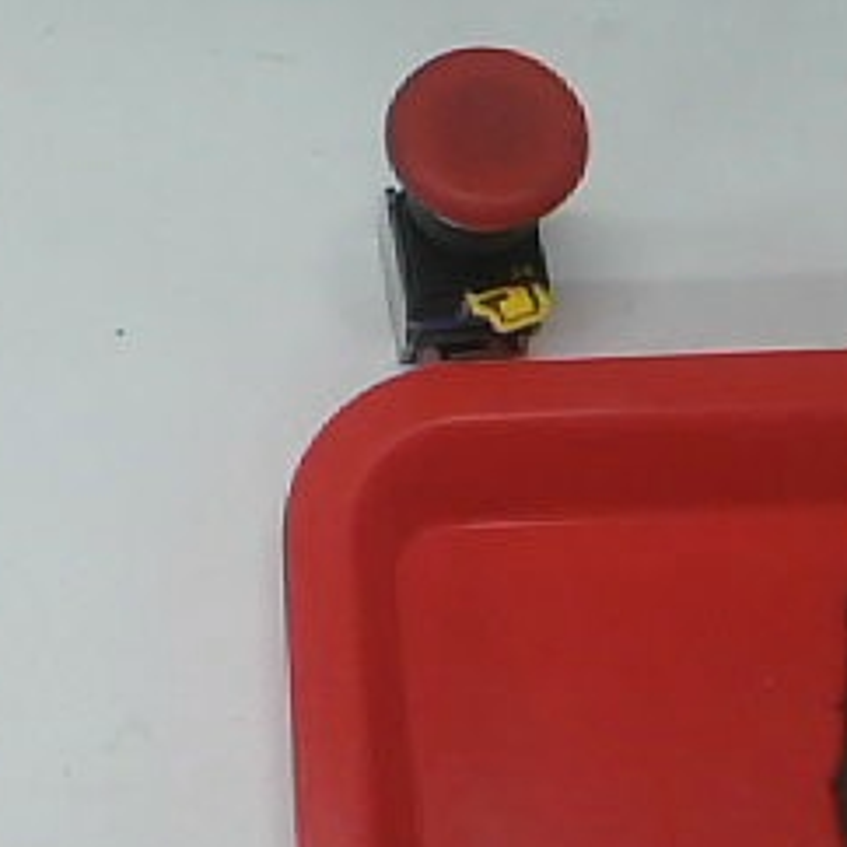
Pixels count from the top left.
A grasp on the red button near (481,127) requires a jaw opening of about 3.7 cm.
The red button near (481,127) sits 32.2 cm from the camera.
